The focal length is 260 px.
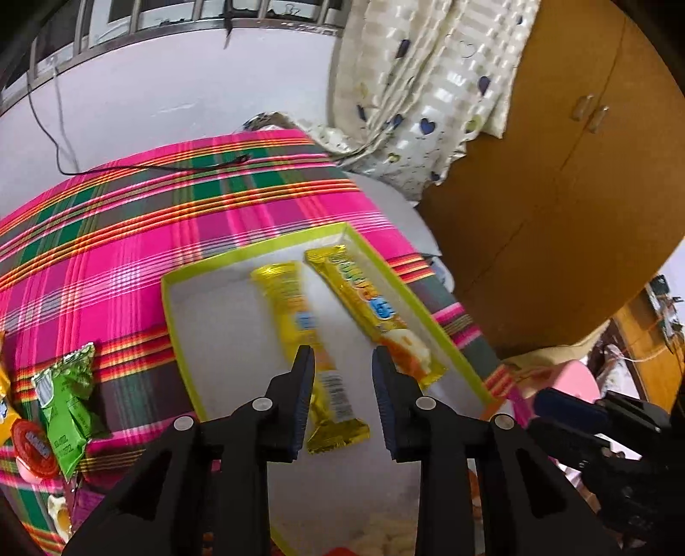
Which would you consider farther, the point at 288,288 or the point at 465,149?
the point at 465,149

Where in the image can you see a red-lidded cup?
[34,445]

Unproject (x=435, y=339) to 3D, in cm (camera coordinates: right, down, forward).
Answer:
(6.7, 3.7, 17.5)

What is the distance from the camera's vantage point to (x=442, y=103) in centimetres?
53.5

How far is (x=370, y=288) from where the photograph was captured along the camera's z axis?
0.189 m

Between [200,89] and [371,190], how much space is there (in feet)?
1.635

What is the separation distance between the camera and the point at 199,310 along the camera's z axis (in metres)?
0.168

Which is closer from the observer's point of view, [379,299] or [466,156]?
[379,299]

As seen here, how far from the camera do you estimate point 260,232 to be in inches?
9.27

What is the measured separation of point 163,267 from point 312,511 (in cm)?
21.2

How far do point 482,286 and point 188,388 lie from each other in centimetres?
93.6

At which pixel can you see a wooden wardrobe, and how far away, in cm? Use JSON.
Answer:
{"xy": [557, 193], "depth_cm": 51.4}

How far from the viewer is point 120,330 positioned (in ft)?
0.471

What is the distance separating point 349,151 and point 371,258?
1.671 feet

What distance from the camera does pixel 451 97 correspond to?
0.518 meters

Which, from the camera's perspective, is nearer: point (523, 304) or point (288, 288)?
point (288, 288)

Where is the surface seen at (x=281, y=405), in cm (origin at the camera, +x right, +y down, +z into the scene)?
(-2.0, 4.0, 8.0)

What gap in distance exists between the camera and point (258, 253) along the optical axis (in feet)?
0.603

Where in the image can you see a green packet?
[64,406]

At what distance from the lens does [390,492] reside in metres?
0.126

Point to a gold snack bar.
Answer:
[308, 338]
